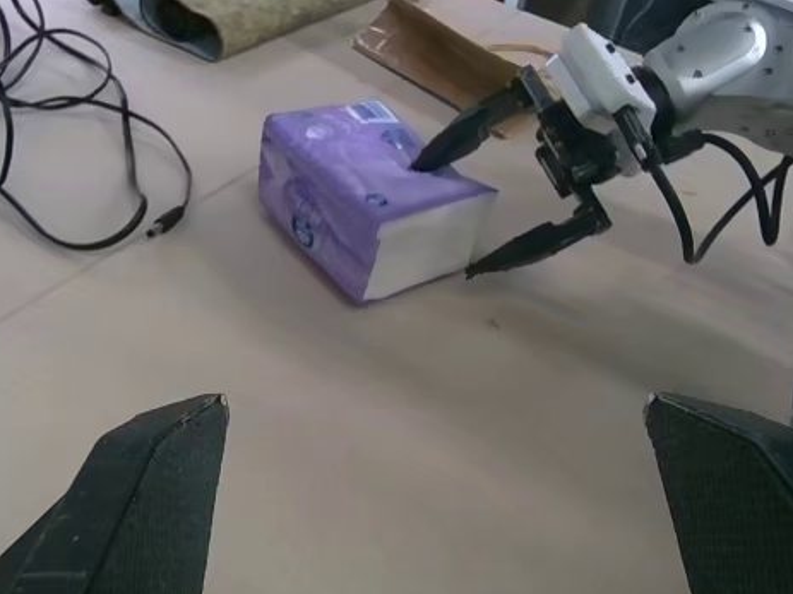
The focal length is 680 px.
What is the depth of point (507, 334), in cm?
39.9
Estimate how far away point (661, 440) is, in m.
0.098
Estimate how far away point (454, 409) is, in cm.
34.9
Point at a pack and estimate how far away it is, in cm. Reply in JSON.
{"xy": [358, 202], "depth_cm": 35.6}
